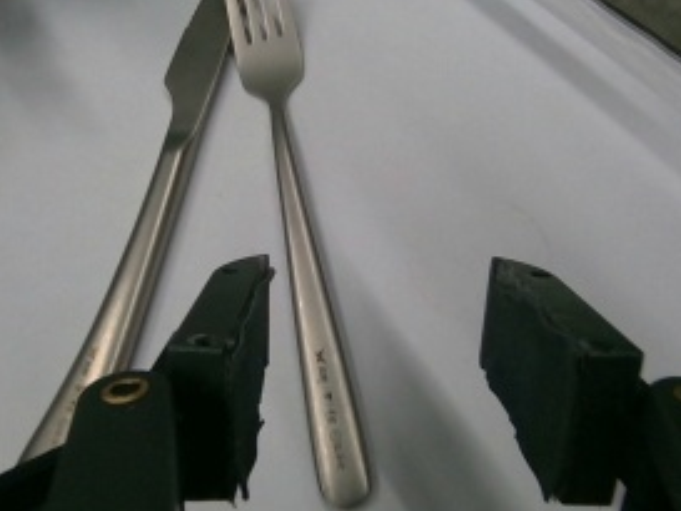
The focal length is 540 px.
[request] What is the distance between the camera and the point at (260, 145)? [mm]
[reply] 179 mm from the camera.
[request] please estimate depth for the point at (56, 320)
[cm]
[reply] Its depth is about 16.1 cm.
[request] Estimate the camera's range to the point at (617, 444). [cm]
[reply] About 7.1 cm from the camera.
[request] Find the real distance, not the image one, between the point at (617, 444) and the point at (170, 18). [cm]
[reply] I'd say 21.2 cm.
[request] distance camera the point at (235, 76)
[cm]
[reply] 19.3 cm, roughly.
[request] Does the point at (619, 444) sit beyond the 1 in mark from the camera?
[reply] yes
